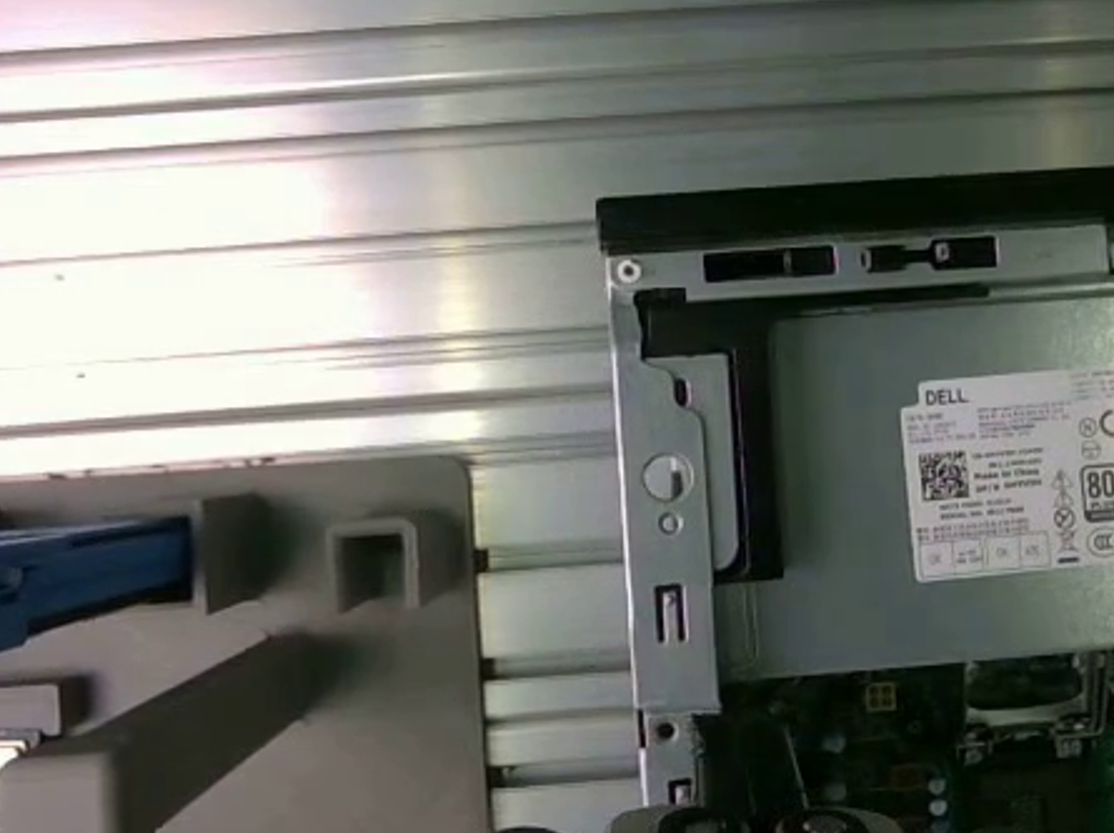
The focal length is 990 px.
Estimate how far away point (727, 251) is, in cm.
20.3
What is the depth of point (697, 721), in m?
0.19
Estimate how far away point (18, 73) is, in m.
0.37
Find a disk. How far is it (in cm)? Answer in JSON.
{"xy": [36, 589], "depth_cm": 24.6}
